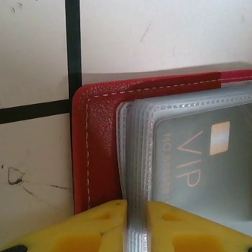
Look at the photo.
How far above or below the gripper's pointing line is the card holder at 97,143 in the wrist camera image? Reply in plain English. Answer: You need 1.0 inches up.
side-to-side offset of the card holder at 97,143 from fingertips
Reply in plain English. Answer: Just about 0.5 inches left.
